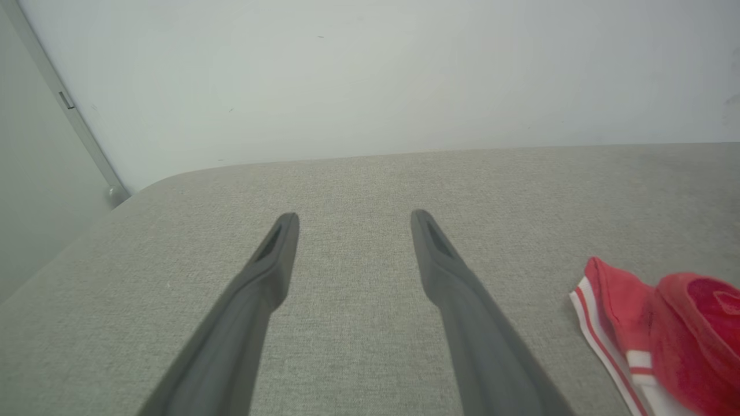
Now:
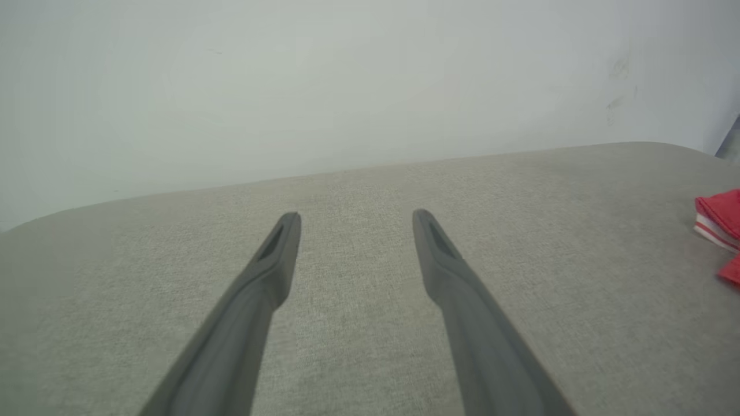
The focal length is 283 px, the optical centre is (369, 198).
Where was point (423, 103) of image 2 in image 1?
[517, 88]
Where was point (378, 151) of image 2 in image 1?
[464, 135]
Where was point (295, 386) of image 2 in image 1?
[426, 314]
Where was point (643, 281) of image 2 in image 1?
out of view
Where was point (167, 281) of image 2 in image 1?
[305, 225]
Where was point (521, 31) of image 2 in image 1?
[634, 16]
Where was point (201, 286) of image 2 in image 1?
[334, 232]
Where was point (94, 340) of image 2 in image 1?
hidden
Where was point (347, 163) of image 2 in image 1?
[432, 145]
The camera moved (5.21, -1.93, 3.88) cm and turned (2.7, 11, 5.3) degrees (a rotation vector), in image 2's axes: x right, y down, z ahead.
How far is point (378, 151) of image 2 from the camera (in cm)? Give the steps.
In image 1: (464, 135)
Lens distortion: small
Without the rotation = (464, 135) rotated by (-2.7, -11, -5.3) degrees = (401, 146)
Shift in x = 401 - 378 = 23 px
Pixels from centre = 401 - 369 = 32 px
Depth = (focal length × move right - pixels from centre × move ahead) / shift = (283 × 5.21 - 32 × 3.88) / 23 = (1474.43 - 124.16) / 23 = 1350.27 / 23 = 58.7 cm
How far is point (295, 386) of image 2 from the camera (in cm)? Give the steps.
In image 1: (426, 314)
Lens distortion: small
Without the rotation = (426, 314) rotated by (-2.7, -11, -5.3) degrees = (383, 324)
Shift in x = 383 - 295 = 88 px
Pixels from centre = 383 - 369 = 14 px
Depth = (focal length × move right - pixels from centre × move ahead) / shift = (283 × 5.21 - 14 × 3.88) / 88 = (1474.43 - 54.32) / 88 = 1420.11 / 88 = 16.1 cm
